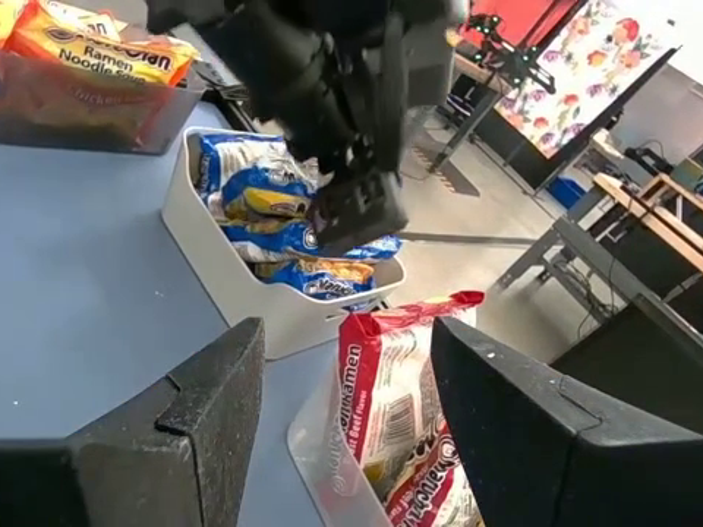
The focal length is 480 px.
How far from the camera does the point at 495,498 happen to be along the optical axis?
0.08m

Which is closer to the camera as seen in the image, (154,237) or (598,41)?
(154,237)

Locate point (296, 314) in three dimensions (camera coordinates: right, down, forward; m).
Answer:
(-0.038, 0.035, 0.327)

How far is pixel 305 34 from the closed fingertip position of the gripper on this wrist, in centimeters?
18.7

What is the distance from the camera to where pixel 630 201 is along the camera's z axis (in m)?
2.46

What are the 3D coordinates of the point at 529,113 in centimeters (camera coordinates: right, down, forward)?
(181.6, -154.2, 501.4)

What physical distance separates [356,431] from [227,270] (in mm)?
153

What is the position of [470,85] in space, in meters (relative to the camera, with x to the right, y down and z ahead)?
(0.841, -1.264, 3.438)

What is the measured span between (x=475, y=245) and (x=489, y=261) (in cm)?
14.1

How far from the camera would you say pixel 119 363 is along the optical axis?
0.29m

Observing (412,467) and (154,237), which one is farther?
(154,237)

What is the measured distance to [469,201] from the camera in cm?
377.9

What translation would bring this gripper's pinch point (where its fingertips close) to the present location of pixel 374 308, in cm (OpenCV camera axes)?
(1.7, 2.1, 30.6)

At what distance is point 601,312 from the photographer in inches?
107.05

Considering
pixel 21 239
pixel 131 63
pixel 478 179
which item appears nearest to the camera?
pixel 21 239

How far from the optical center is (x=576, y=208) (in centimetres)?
269.6

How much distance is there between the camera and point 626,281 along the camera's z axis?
2482mm

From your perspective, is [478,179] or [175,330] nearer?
[175,330]

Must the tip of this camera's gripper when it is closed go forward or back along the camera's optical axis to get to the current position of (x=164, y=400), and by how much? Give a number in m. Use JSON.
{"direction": "back", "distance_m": 0.044}

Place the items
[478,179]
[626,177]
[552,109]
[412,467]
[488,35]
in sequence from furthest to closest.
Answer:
[552,109] > [478,179] > [488,35] > [626,177] > [412,467]

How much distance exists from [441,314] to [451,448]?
0.08m

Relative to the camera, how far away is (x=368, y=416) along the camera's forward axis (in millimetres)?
275

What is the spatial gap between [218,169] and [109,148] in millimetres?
126

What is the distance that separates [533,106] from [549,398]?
5.49 m

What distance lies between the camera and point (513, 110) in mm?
5094

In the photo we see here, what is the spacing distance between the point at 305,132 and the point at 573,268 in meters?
3.16

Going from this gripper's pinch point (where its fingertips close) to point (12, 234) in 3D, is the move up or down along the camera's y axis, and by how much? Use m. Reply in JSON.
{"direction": "up", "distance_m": 0.037}
